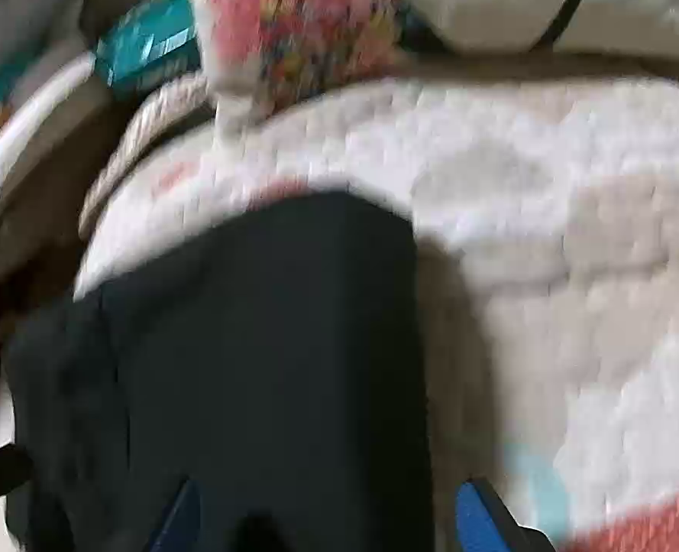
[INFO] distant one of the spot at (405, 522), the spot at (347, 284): The spot at (347, 284)
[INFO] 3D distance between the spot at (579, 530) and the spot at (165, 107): 44.4 centimetres
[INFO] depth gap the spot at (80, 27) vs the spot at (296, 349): 43.6 centimetres
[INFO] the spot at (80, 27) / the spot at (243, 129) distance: 48.2 centimetres
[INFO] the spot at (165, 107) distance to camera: 40.4 centimetres
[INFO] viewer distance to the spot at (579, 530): 12.8 centimetres
